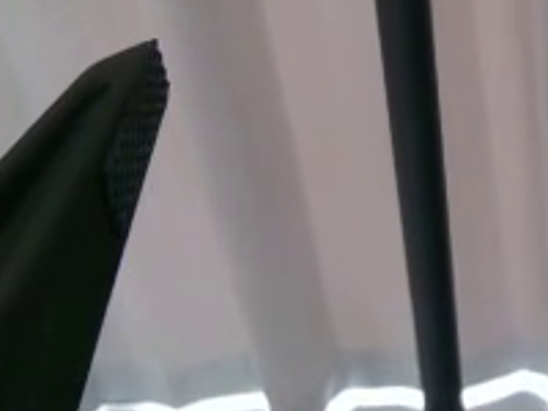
### Guess how far the surface at (x=535, y=374) is from the lens.
[A] 5.89 m [B] 1.31 m [C] 0.62 m [D] 2.78 m
B

### Next, the distance between the surface at (x=363, y=6) and the surface at (x=321, y=1).
[A] 0.05 m [B] 0.10 m
A

### Along the viewing direction, how far away is the surface at (x=363, y=6)?
[A] 1.00 m [B] 0.47 m
A

### Determine whether the surface at (x=352, y=261) is positioned farther from the camera than the surface at (x=321, y=1).
[A] Yes [B] No
A

### More than 2 m between the camera and the surface at (x=516, y=195)?
[A] Yes [B] No
B

### Distance from camera to the surface at (x=242, y=264): does it exceed 0.96 m?
[A] No [B] Yes
B

### Length of the straight line joining the surface at (x=242, y=264) and the surface at (x=212, y=113)?
[A] 1.49 m [B] 0.23 m [C] 0.80 m [D] 0.43 m
B

